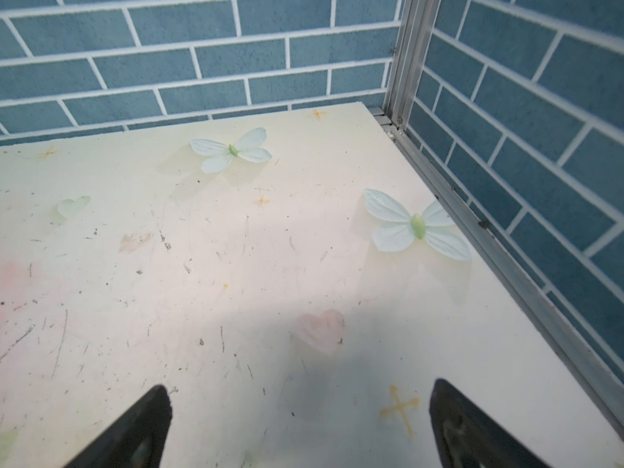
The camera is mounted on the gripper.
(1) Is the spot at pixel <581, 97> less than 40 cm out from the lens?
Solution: yes
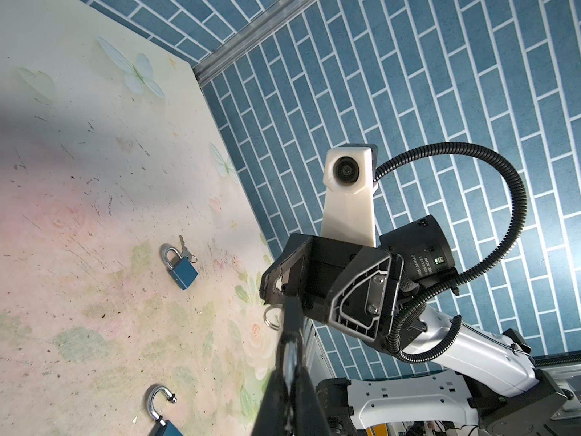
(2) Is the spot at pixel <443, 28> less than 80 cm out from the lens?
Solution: yes
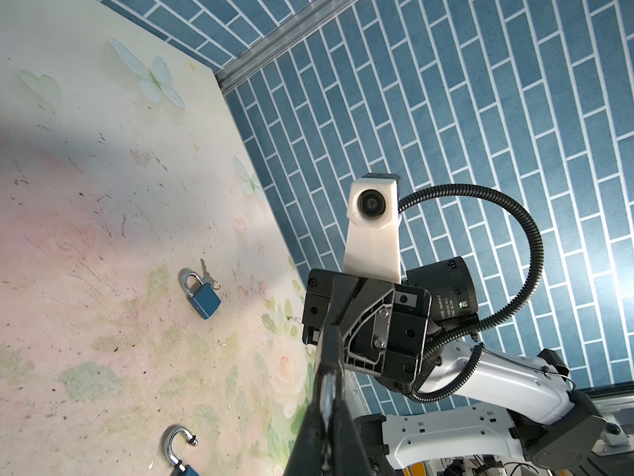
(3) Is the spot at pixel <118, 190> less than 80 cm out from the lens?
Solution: yes
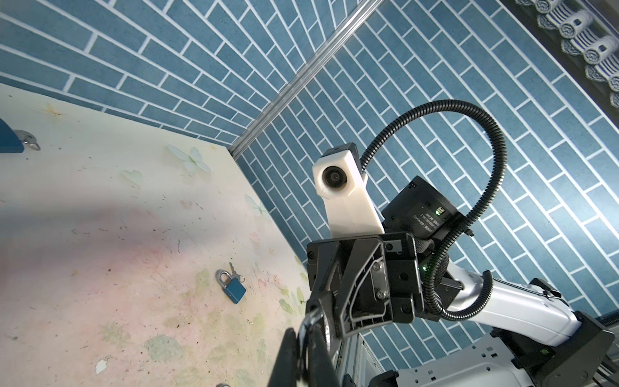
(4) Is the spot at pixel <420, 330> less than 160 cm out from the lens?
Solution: yes
